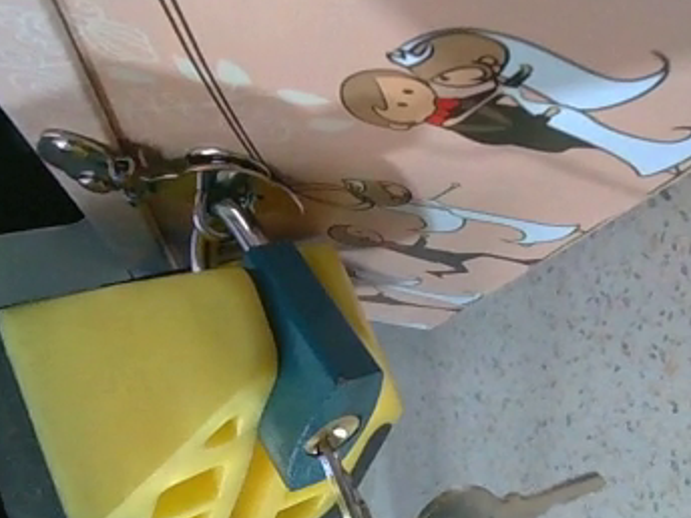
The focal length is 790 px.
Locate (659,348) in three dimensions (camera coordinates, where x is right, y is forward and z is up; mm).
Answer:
(91, 221, -26)

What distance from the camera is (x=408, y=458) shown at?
0.441m

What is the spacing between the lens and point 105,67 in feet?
0.282

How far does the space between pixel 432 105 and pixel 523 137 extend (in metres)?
0.012

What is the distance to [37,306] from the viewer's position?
0.108m

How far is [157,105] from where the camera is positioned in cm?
9.3

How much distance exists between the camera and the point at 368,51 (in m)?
0.076

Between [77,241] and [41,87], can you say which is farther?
[77,241]

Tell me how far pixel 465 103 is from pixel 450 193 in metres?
0.027

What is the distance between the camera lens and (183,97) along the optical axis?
0.090 m

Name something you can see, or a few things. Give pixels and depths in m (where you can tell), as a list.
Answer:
- small dark blue-grey metal padlock (304, 348): 0.096 m
- small silvery metal key (505, 508)
- silvery metal clasp (129, 167): 0.109 m

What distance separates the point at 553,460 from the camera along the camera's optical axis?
0.285 metres

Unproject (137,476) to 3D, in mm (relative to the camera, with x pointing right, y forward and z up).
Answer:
(-26, 100, -28)

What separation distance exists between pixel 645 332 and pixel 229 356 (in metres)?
0.164

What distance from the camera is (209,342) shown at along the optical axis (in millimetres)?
101

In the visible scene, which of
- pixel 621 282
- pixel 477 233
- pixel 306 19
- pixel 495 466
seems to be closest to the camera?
pixel 306 19

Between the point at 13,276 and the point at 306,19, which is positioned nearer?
the point at 306,19

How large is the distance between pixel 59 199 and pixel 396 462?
1.085 ft
